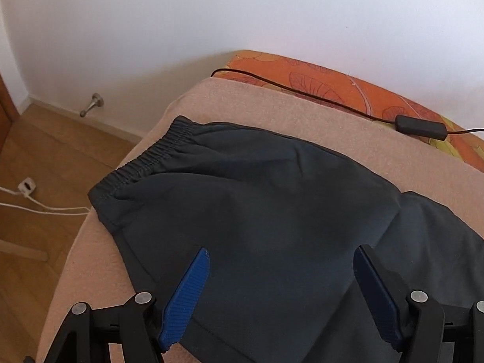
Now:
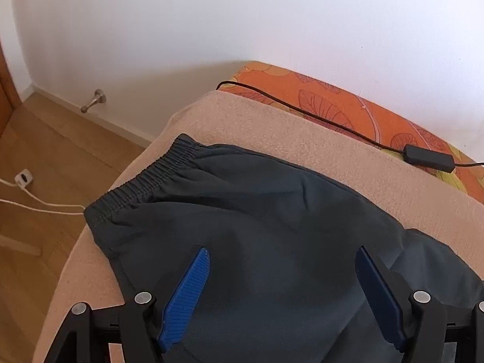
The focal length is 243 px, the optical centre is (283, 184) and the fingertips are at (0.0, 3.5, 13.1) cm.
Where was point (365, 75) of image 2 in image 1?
[353, 54]
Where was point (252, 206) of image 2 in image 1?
[249, 174]
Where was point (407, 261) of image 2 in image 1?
[406, 219]
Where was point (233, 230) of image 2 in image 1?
[230, 195]
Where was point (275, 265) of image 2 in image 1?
[273, 226]
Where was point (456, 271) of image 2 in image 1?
[457, 231]
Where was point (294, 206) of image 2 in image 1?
[289, 173]
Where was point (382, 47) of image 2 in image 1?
[366, 26]
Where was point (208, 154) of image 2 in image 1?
[205, 131]
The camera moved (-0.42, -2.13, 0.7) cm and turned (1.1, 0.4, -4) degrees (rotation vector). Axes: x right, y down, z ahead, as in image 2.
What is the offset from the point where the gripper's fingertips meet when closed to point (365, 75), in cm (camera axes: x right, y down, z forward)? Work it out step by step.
Same point in image 1: (353, 54)
Lens distortion: too large to triangulate
Estimated depth ≈ 28.7 cm
Right of the camera ≈ 11.1 cm
Down from the camera ≈ -14.6 cm
Offset = (right, down, depth) - fingertips = (11.1, -14.6, 28.7) - (0.0, 3.5, 13.1) = (11.1, -18.1, 15.6) cm
Between the fingers? no
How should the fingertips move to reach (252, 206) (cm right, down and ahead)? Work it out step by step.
Same point in image 1: (249, 174)
Lens distortion: small
Corrected for the turn = (249, 174) rotated by (-1.1, -0.4, 4) degrees = (248, 176)
Parallax in y = 176 - 206 = -30 px
Pixels from centre = 176 - 184 = -8 px
Depth = (focal length * move down - pixels from centre * move ahead) / parallax = (243 * (-2.13) - (-8) * 0.7) / (-30) = (-517.59 - (-5.6)) / (-30) = -511.99 / (-30) = 17.1 cm
Right of the camera = (x - centre x) * depth / focal length = (252 - 283) * 17.1 / 243 = -2.2 cm
Down from the camera = (y - centre y) * depth / focal length = (206 - 184) * 17.1 / 243 = 1.5 cm
Offset = (right, down, depth) - fingertips = (-2.2, 1.5, 17.1) - (0.0, 3.5, 13.1) = (-2.2, -2.0, 4.0) cm
Between the fingers? no
